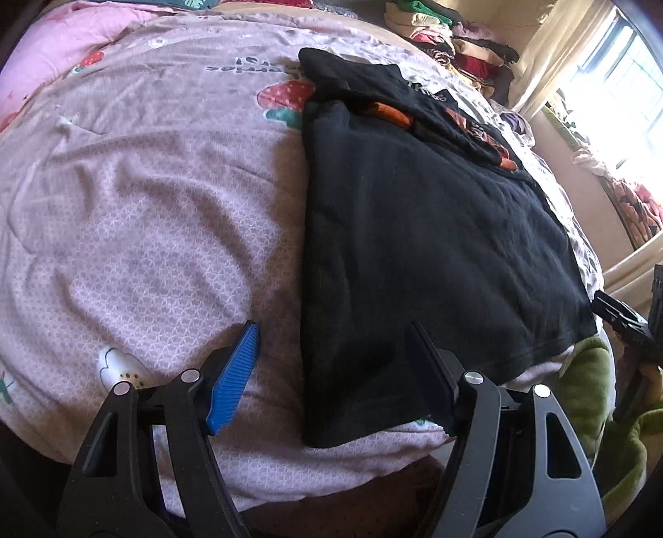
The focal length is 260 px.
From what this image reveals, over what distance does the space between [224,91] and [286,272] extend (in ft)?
0.656

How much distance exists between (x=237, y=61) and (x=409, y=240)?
11.85 inches

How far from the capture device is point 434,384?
0.077m

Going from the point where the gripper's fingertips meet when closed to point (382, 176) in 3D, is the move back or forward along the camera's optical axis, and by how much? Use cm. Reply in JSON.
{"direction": "forward", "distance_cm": 3.5}

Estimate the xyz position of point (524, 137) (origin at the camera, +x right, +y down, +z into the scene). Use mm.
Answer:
(1285, -843, 1169)

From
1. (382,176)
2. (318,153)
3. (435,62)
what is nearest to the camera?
(318,153)

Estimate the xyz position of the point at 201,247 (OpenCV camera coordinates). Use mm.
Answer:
(-61, -8, 110)

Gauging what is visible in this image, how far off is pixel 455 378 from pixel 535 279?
204 millimetres

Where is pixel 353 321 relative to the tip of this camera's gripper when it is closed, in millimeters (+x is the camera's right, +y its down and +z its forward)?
(11, -8, -15)

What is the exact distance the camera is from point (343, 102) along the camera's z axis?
0.683 feet

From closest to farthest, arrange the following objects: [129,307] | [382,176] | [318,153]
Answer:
[129,307], [318,153], [382,176]

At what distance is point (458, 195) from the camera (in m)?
0.193

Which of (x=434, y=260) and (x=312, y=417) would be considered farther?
(x=434, y=260)

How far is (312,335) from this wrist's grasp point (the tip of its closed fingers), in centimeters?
2.5

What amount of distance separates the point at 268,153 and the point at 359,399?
0.148 meters

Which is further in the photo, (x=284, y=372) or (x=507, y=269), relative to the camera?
(x=507, y=269)

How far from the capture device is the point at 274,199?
0.444 feet

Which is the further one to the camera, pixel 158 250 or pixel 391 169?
pixel 391 169

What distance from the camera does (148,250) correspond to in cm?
9.9

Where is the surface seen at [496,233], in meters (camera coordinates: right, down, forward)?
(0.148, -0.027, 0.192)

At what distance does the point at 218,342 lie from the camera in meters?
0.099

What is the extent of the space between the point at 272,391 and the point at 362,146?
16.8 cm

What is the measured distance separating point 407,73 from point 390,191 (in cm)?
49.7

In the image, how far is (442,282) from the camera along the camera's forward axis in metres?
0.147

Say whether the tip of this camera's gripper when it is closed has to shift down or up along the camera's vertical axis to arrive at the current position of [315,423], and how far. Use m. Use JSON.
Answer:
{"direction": "down", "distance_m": 0.033}

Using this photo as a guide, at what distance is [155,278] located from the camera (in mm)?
96

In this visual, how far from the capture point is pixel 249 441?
3.63 inches
